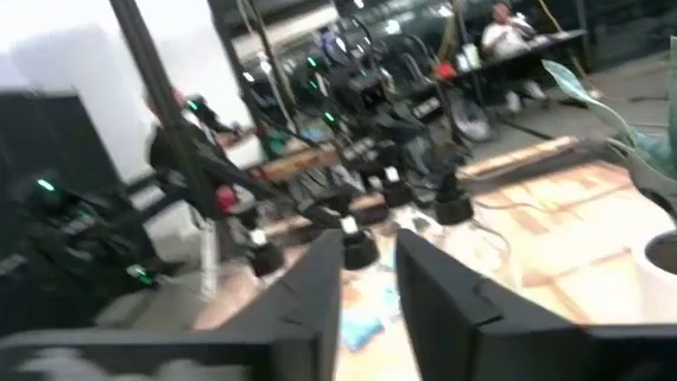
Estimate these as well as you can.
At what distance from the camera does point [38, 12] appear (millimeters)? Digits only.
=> 3105
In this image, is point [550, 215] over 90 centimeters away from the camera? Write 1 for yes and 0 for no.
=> 0
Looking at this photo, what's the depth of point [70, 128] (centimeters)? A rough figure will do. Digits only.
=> 298
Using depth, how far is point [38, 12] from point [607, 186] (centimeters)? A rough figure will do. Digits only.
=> 407
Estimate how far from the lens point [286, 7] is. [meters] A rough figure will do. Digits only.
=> 3.93
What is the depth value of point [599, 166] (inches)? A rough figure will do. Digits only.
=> 25
